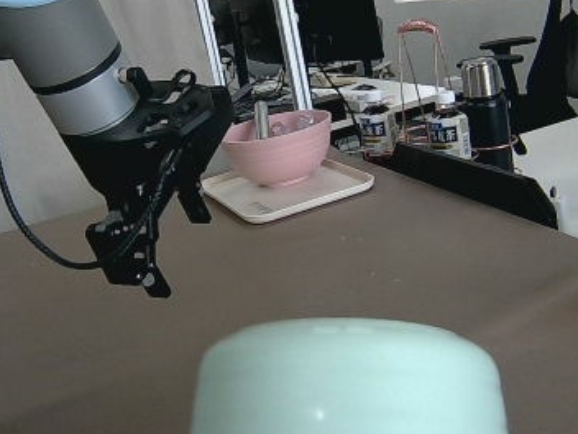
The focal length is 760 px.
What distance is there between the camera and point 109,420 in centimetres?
68.4

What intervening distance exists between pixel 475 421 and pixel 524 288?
675 millimetres

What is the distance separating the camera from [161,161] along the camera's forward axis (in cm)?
54.4

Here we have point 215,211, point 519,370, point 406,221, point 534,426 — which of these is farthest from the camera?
point 215,211

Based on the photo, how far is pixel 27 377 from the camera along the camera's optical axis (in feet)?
2.61

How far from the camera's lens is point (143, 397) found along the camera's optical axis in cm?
71.0

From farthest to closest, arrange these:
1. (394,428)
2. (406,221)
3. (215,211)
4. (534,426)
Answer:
(215,211) → (406,221) → (534,426) → (394,428)

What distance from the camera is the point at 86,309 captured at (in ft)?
3.07

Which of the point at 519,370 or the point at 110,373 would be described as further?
the point at 110,373

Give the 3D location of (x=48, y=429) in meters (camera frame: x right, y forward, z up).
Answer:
(-0.216, 0.688, -0.190)

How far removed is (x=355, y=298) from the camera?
32.23 inches

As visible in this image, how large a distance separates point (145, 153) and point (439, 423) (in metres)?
0.44

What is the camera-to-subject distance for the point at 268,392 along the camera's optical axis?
5.08 inches

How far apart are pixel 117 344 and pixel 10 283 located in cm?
33.5

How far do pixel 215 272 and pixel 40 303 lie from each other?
236 millimetres

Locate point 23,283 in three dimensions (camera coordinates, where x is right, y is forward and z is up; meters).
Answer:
(-0.374, 1.072, -0.094)

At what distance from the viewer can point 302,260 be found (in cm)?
94.9

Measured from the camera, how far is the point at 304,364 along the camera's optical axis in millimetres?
133

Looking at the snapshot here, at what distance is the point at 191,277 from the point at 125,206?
418 millimetres

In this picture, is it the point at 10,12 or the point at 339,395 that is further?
the point at 10,12

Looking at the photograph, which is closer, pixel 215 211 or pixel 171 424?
pixel 171 424

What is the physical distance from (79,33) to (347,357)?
1.405ft

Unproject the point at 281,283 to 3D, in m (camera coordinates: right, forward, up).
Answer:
(-0.009, 0.895, -0.078)
